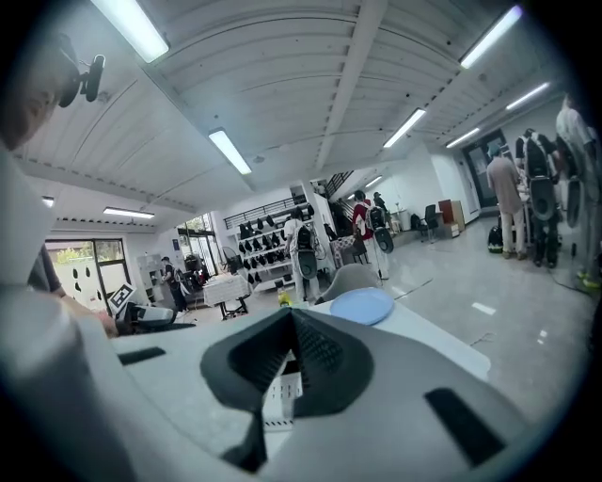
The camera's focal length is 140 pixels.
**Question:** I want the one farther from the camera, pixel <218, 179> or pixel <418, 210>.
**Answer:** Pixel <418, 210>

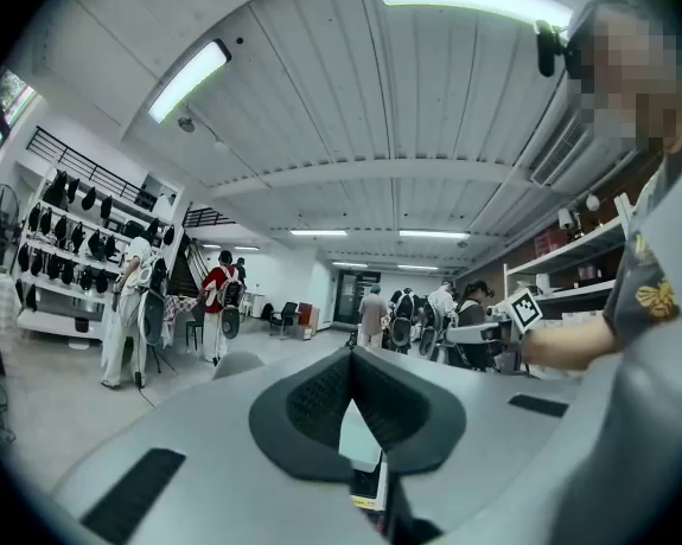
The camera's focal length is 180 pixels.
**Question:** I want the one farther from the camera, pixel <316, 249> or pixel <461, 117>.
**Answer:** Pixel <316, 249>

